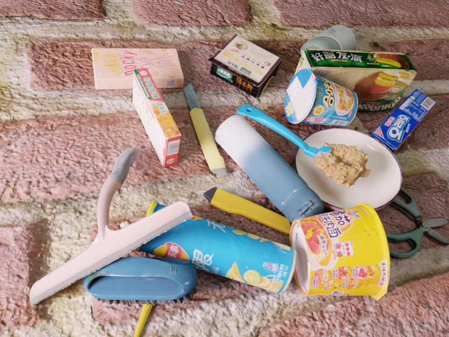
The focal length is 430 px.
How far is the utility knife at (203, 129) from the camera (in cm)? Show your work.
Opposite edges: (185, 87), (223, 175)
Physical size parallel to the image plane ≈ 17.2 cm
Apparent size = √((223 - 185)² + (175 - 87)²) = 96 px
Distance from the camera = focal length × physical size / apparent size = 430 × 17.2 / 96 = 77.0 cm
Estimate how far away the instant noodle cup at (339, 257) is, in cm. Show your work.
Opposite edges: (291, 245), (388, 245)
Physical size parallel to the image plane ≈ 14.0 cm
Apparent size = 388 - 291 = 97 px
Distance from the camera = focal length × physical size / apparent size = 430 × 14.0 / 97 = 62.1 cm
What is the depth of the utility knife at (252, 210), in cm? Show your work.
Opposite edges: (204, 192), (290, 228)
Physical size parallel to the image plane ≈ 14.9 cm
Apparent size = √((290 - 204)² + (228 - 192)²) = 93 px
Distance from the camera = focal length × physical size / apparent size = 430 × 14.9 / 93 = 68.9 cm
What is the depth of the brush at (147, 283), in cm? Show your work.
Opposite edges: (83, 279), (197, 282)
Physical size parallel to the image plane ≈ 14.2 cm
Apparent size = √((197 - 83)² + (282 - 279)²) = 114 px
Distance from the camera = focal length × physical size / apparent size = 430 × 14.2 / 114 = 53.6 cm
